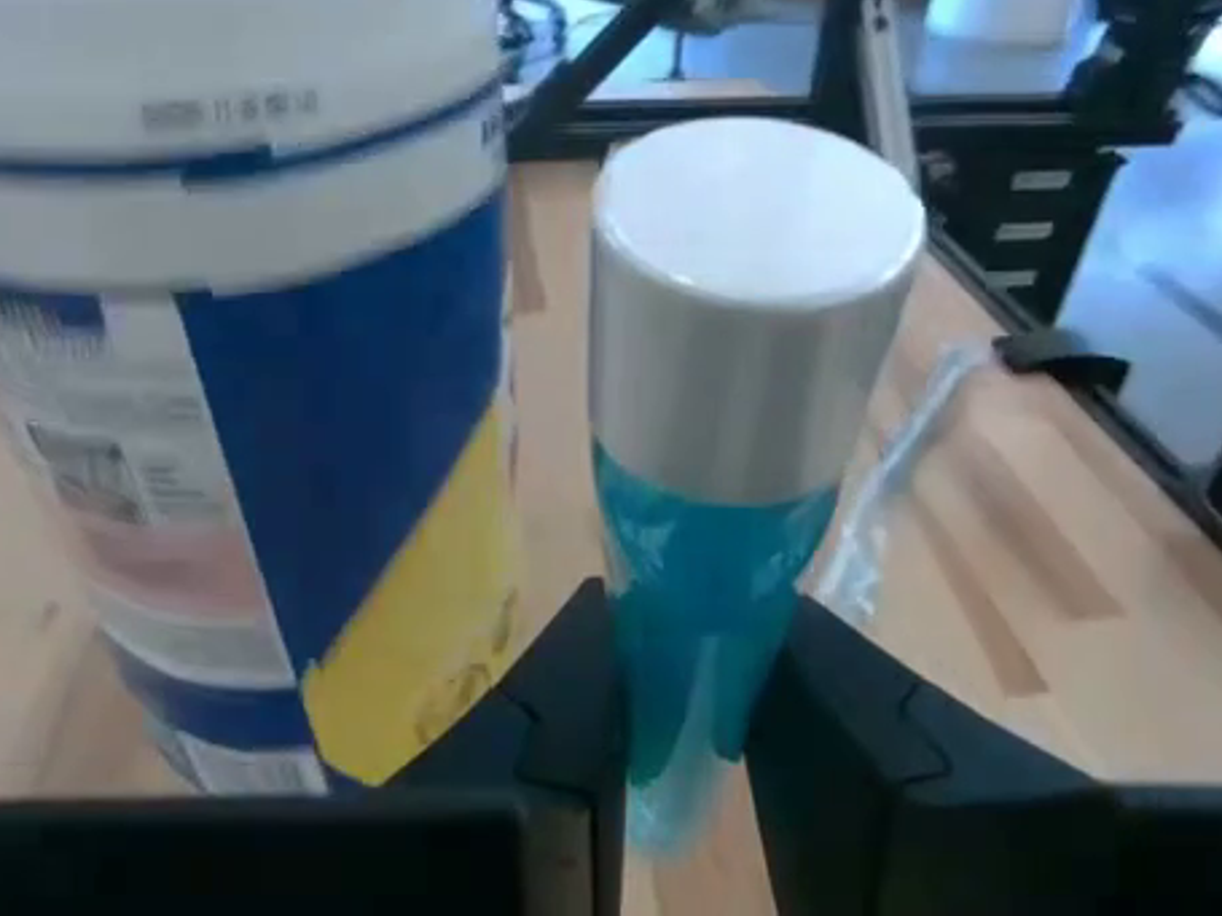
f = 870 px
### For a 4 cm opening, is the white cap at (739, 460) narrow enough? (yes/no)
yes

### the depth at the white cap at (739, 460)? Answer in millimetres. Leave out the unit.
59

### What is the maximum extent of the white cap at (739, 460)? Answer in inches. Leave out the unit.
1.1

